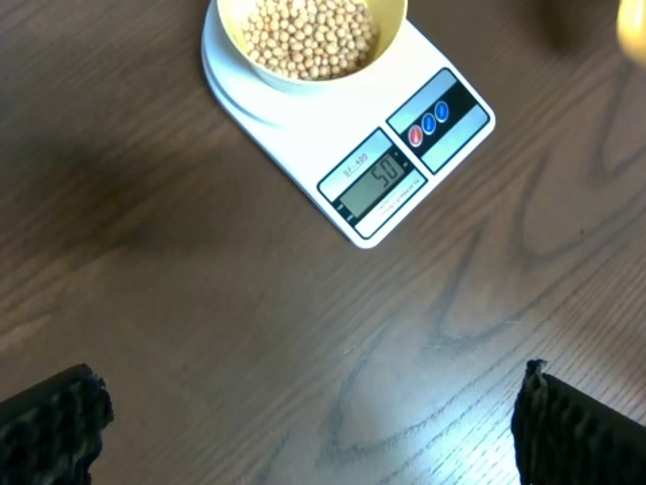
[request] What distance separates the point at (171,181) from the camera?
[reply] 335 mm.
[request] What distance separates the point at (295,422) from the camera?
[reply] 318 mm.
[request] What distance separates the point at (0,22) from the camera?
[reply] 343 mm.
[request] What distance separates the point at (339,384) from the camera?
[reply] 324 mm.
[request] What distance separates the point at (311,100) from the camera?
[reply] 311 mm.
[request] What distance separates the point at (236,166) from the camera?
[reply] 340 mm.
